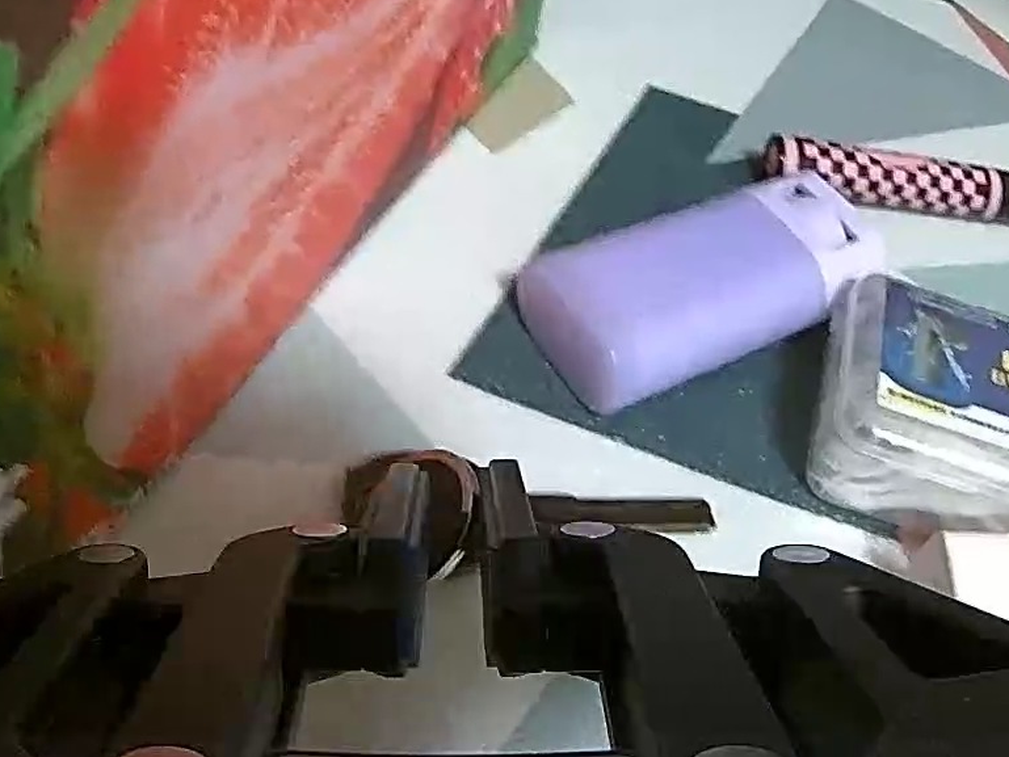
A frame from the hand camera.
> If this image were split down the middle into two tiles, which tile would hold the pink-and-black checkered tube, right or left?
right
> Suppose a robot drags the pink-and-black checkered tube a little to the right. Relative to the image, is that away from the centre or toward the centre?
away from the centre
